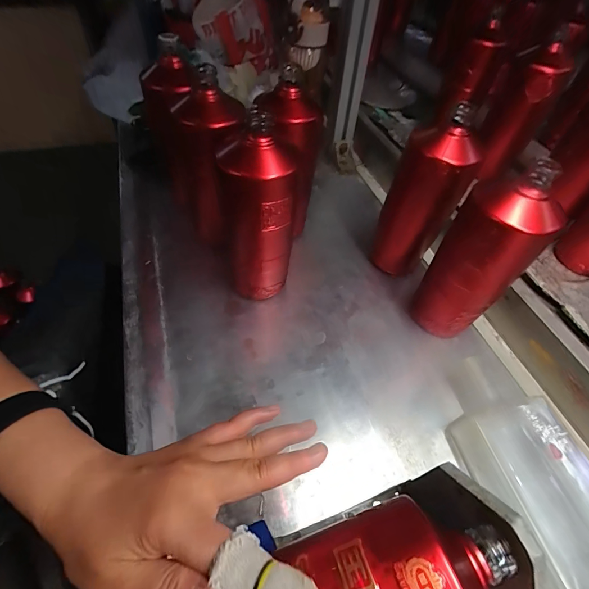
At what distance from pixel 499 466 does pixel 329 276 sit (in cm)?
28.9

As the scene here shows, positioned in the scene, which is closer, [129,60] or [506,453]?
[506,453]

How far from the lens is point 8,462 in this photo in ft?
0.695

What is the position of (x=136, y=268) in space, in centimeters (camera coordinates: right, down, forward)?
(-20.7, -3.3, 44.1)

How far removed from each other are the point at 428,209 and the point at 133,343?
1.251 feet

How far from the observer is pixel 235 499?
20.7 cm

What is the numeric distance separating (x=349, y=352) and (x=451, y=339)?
0.442ft

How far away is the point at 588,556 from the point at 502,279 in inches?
9.10

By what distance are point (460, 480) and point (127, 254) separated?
0.448 metres

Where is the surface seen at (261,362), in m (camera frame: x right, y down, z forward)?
(-0.038, 0.077, 0.379)

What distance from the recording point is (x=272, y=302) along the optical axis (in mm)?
443

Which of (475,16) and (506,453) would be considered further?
(475,16)

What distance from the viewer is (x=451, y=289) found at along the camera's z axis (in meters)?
0.380

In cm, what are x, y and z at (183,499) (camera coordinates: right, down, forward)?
(-6.3, 11.6, 19.0)

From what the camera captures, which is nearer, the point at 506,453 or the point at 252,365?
the point at 506,453

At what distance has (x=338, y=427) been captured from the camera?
0.345m

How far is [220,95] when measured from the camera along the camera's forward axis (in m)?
0.346

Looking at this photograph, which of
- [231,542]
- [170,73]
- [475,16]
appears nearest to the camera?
[231,542]

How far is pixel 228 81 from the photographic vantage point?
2.368 ft

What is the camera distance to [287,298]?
1.484 ft

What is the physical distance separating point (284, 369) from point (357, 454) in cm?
11.3

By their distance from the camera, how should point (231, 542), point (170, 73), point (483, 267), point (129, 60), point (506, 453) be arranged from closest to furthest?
point (231, 542) < point (506, 453) < point (483, 267) < point (170, 73) < point (129, 60)

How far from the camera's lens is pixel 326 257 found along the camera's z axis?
1.678ft
